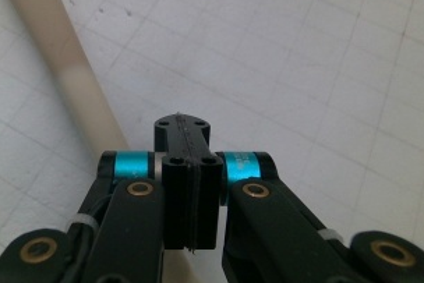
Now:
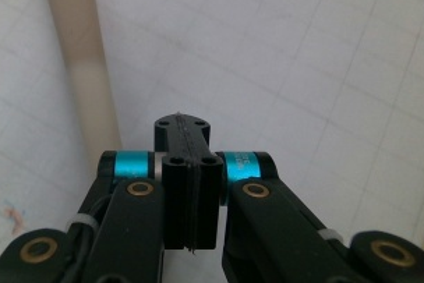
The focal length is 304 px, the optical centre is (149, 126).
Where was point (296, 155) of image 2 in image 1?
[338, 202]
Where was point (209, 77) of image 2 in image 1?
[246, 122]
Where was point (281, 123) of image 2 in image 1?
[319, 169]
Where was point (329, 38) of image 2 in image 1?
[359, 86]
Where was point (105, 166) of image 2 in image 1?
on the gripper
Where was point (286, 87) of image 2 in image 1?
[322, 133]
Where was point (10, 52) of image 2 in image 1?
[47, 94]
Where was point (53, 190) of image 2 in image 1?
hidden
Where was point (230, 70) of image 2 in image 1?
[266, 115]
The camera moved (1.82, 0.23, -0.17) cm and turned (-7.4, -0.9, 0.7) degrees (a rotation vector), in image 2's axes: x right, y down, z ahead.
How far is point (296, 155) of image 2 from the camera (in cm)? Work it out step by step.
Same point in image 1: (338, 202)
Lens distortion: small
Corrected for the turn = (338, 202) rotated by (7.4, 0.9, -0.7) degrees = (341, 160)
Parallax in x = 341 − 296 = 45 px
Pixels from centre = 341 − 149 = 192 px
Depth = (focal length × move right − pixels from centre × move ahead) ÷ parallax = (304 × 1.82 − 192 × (-0.17)) ÷ 45 = (553.28 − (-32.64)) ÷ 45 = 585.92 ÷ 45 = 13.0 cm
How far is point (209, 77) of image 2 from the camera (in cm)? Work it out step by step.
Same point in image 1: (246, 122)
Lens distortion: small
Corrected for the turn = (246, 122) rotated by (7.4, 0.9, -0.7) degrees = (252, 81)
Parallax in x = 252 − 209 = 43 px
Pixels from centre = 252 − 149 = 103 px
Depth = (focal length × move right − pixels from centre × move ahead) ÷ parallax = (304 × 1.82 − 103 × (-0.17)) ÷ 43 = (553.28 − (-17.51)) ÷ 43 = 570.79 ÷ 43 = 13.3 cm
